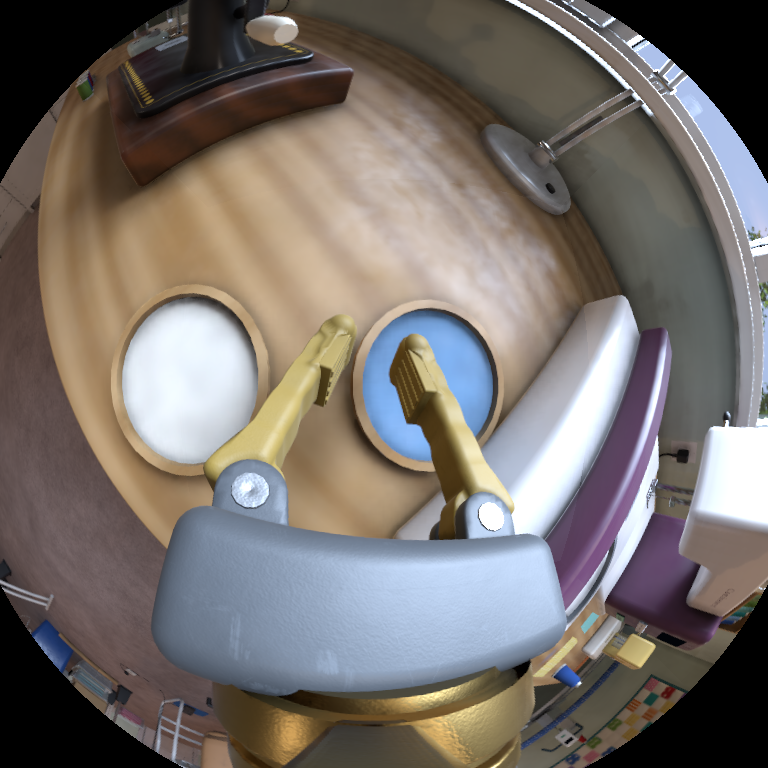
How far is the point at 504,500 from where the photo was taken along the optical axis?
73 millimetres

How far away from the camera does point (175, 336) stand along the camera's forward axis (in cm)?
12.8

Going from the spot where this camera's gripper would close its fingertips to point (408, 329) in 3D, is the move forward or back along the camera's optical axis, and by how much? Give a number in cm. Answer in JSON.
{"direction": "forward", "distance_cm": 4.2}

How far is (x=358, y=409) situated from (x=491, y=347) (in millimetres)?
113

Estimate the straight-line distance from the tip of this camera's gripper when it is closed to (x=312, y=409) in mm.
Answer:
57

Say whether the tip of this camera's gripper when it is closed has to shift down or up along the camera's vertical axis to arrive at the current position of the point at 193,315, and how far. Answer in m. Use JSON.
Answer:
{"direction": "up", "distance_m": 0.026}

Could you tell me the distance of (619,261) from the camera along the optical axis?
0.288m

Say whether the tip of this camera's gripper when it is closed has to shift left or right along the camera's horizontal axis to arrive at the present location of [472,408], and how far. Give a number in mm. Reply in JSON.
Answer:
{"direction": "right", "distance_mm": 73}

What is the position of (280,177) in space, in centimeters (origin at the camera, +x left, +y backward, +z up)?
(8.2, -15.0, 16.4)

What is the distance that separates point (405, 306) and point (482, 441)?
0.114 meters

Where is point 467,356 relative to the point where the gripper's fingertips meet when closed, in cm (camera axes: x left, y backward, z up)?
(-6.9, -5.6, 0.3)

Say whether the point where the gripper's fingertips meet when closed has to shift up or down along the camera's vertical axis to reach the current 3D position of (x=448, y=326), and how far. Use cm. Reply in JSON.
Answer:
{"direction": "up", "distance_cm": 2.4}

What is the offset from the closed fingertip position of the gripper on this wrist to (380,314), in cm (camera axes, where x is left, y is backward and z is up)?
(-0.3, -3.8, 2.9)

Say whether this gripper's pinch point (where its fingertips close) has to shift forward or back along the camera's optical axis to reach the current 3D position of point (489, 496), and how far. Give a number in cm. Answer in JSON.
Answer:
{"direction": "back", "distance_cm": 6.5}

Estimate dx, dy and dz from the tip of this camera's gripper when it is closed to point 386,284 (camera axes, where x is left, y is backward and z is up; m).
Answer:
(-0.007, -0.040, 0.052)

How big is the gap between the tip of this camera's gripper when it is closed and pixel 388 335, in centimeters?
4.0

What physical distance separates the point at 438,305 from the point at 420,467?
11.3 cm

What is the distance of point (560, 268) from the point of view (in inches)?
9.59

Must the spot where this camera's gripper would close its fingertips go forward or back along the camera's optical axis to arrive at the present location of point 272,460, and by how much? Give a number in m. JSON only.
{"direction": "back", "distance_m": 0.071}

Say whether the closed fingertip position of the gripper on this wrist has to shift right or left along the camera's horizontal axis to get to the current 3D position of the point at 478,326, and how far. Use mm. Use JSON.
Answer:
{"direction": "right", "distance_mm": 77}
